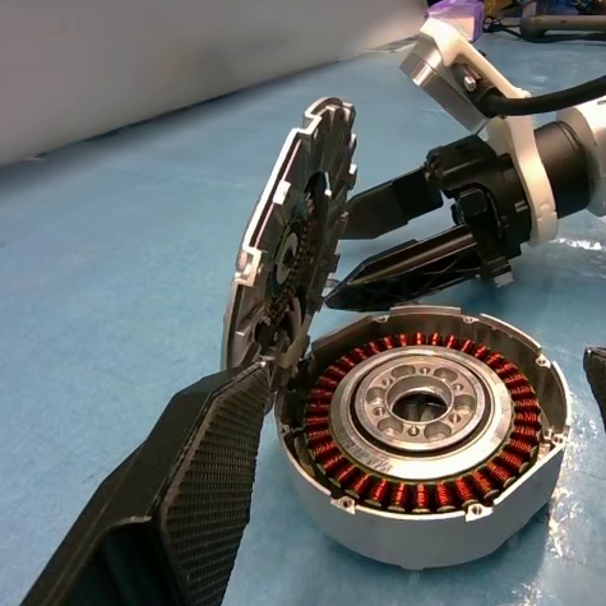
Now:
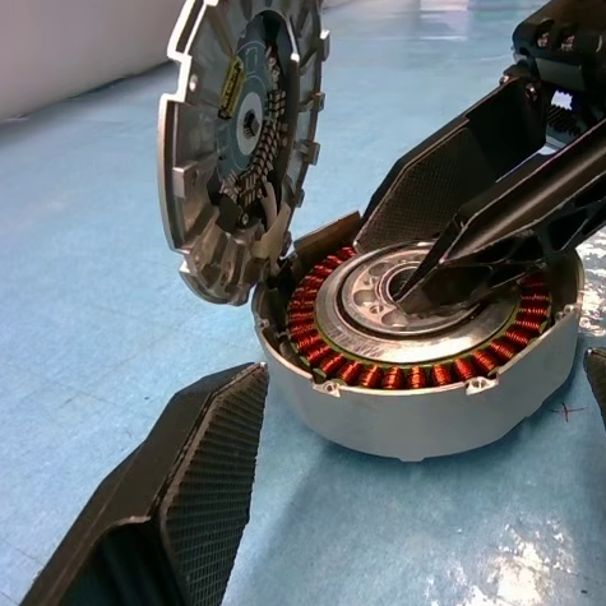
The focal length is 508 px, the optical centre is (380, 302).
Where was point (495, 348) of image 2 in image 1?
[491, 470]
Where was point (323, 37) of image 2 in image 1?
[351, 172]
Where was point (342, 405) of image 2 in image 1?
[356, 520]
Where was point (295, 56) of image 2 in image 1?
[328, 192]
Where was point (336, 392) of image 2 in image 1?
[351, 509]
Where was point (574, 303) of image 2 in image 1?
[562, 433]
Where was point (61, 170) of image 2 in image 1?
[80, 220]
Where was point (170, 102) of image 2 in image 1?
[240, 285]
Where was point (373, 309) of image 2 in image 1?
[383, 420]
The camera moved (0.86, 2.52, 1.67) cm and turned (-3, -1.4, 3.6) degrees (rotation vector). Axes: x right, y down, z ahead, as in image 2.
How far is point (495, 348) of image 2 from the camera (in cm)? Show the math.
In image 1: (491, 470)
Lens distortion: small
Without the rotation = (491, 470) rotated by (3, 1.4, -3.6) degrees = (512, 434)
Disparity in y = 434 - 348 = 86 px
Pixels from centre = 434 - 302 = 132 px
Depth = (focal length * move down - pixels from centre * move ahead) / disparity = (508 * 2.52 - 132 * 1.67) / 86 = (1280.16 - 220.44) / 86 = 1059.72 / 86 = 12.3 cm
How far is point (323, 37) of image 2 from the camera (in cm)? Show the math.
In image 1: (351, 172)
Lens distortion: small
Without the rotation = (351, 172) rotated by (3, 1.4, -3.6) degrees = (354, 145)
Disparity in y = 145 - 37 = 108 px
Pixels from centre = 145 - 302 = -157 px
Depth = (focal length * move down - pixels from centre * move ahead) / disparity = (508 * 2.52 - (-157) * 1.67) / 108 = (1280.16 - (-262.19)) / 108 = 1542.35 / 108 = 14.3 cm
